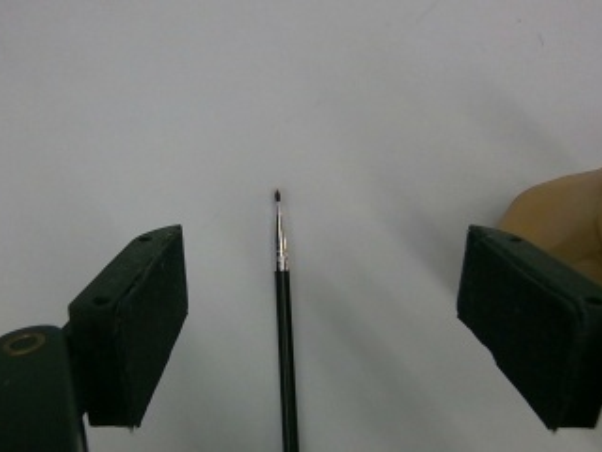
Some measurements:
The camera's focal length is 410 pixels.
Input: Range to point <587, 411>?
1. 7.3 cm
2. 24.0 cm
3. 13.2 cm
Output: 1
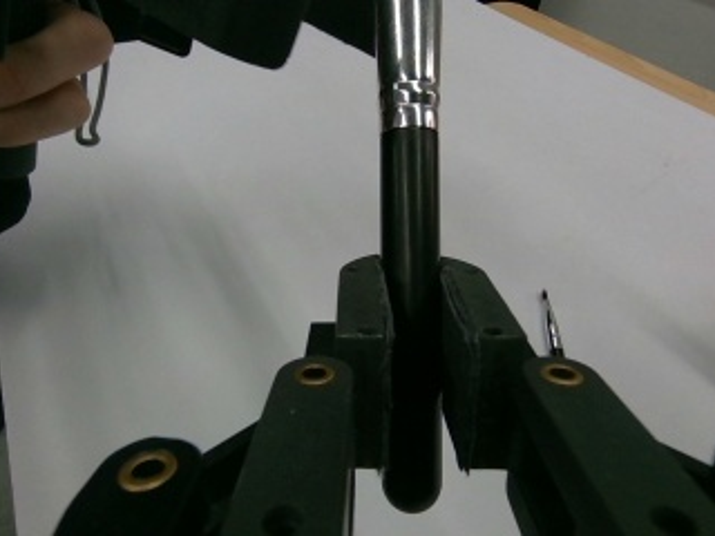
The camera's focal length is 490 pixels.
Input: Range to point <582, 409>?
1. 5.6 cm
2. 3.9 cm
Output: 1
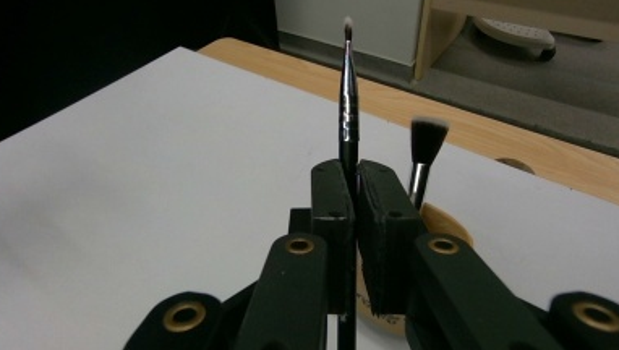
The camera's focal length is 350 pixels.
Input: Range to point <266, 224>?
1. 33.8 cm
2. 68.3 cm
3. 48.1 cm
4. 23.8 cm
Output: 1
